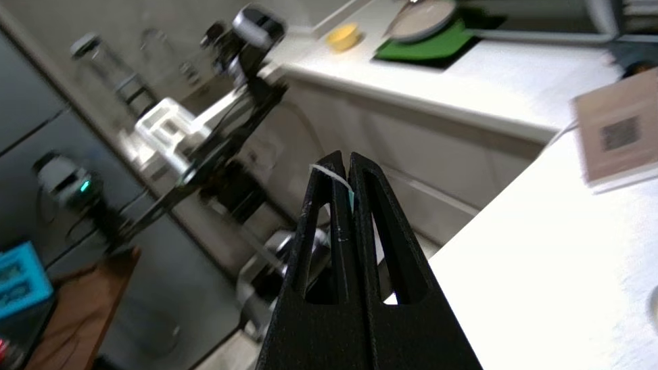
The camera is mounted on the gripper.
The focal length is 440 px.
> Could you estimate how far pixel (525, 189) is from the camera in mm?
700
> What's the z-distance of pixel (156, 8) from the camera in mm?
1791
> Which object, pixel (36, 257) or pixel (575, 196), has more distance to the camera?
pixel (36, 257)
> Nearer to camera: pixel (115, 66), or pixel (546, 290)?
pixel (546, 290)
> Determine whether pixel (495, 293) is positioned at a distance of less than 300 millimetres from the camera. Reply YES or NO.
NO
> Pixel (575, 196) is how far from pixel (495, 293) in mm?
193
